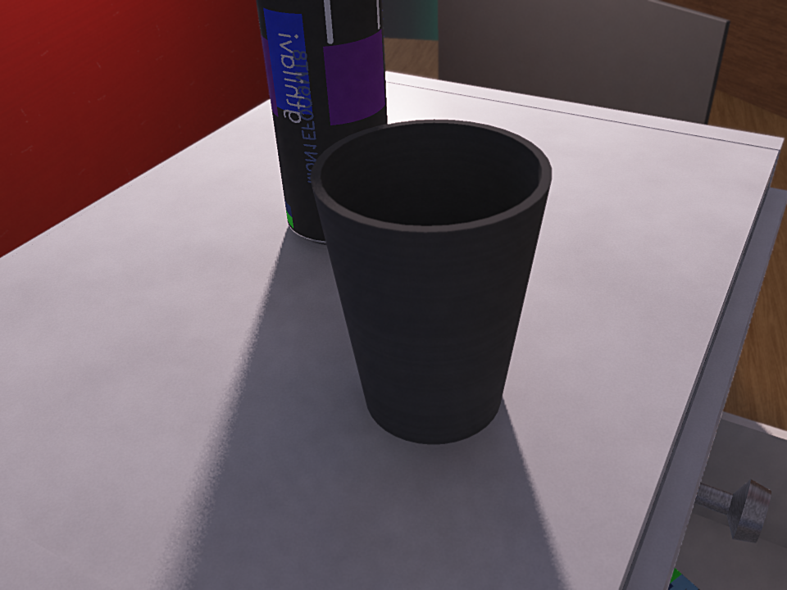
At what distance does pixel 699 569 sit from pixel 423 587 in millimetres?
410

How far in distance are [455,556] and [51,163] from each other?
1.039 meters

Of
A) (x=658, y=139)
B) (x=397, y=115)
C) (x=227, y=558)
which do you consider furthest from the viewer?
(x=397, y=115)

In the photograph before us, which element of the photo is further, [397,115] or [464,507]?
[397,115]

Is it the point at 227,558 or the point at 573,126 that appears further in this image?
the point at 573,126

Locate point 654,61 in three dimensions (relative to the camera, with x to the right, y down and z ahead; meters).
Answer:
(0.351, -0.314, 1.024)

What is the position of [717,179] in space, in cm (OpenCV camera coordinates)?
(17.4, -6.2, 40.8)

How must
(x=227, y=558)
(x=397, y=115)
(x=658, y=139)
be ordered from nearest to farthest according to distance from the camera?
(x=227, y=558) < (x=658, y=139) < (x=397, y=115)

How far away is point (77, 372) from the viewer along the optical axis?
0.994 feet

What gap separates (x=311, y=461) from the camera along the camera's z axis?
0.261m

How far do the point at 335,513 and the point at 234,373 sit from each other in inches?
3.18

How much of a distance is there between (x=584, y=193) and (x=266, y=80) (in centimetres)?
147.6

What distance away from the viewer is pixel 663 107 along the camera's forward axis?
1038mm

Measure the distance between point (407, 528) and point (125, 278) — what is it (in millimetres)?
193

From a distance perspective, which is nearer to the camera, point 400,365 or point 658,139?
point 400,365

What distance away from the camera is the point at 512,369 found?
0.966 ft

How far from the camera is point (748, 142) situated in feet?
1.447

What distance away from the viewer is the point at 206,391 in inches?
11.46

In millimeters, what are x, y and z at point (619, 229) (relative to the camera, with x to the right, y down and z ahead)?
(110, -32, 372)

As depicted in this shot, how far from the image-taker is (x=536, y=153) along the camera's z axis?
23.5 cm

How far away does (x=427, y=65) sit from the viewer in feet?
15.936

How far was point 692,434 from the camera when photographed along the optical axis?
0.289 m

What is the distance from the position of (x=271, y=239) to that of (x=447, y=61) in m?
1.140
